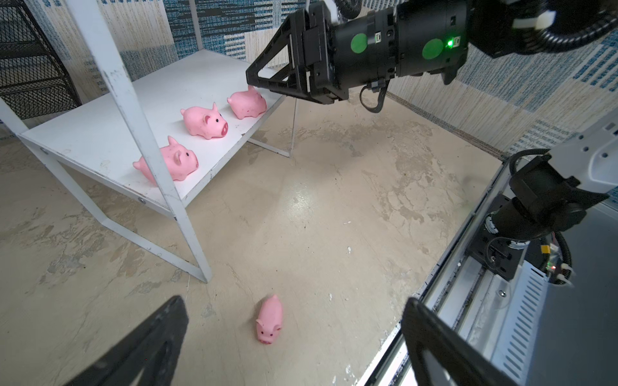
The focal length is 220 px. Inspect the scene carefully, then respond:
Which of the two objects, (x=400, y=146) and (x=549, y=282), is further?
(x=400, y=146)

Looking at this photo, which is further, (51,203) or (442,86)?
(442,86)

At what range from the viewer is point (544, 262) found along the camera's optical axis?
0.382 meters

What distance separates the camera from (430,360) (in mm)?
82

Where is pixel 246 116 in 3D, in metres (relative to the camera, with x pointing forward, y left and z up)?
(0.283, 0.066, 0.084)

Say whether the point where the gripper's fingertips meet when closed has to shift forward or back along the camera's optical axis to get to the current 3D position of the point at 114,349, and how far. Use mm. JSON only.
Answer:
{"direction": "back", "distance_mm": 37}

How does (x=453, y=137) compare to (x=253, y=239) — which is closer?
(x=253, y=239)

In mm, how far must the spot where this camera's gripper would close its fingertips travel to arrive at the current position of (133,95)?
138

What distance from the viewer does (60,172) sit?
0.885ft

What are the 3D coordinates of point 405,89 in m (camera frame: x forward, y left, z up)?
(0.735, -0.369, 0.308)

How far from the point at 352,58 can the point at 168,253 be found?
344mm

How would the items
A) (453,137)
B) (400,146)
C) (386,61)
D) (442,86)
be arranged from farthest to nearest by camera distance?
(442,86)
(453,137)
(400,146)
(386,61)

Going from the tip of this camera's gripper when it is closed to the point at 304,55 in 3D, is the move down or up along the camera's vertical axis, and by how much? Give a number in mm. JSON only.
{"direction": "up", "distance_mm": 161}

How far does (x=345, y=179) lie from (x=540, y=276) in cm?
36.0

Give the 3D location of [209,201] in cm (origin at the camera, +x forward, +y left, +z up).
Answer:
(39.3, 15.8, -2.6)

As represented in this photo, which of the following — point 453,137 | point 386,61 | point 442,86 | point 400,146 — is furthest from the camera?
point 442,86

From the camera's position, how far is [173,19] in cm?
53.6

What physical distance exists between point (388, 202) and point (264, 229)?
25.4cm

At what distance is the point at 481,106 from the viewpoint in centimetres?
60.2

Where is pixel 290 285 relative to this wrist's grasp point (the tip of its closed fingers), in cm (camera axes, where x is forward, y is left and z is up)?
(22.3, 0.8, -8.6)

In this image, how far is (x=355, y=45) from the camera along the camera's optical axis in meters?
0.197

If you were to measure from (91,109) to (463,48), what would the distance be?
0.397 m

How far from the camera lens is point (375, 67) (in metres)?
0.201

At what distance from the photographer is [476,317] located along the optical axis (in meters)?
0.316

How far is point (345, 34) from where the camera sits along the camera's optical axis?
199mm

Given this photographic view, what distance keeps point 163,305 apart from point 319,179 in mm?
392

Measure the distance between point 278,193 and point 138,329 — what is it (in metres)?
0.357
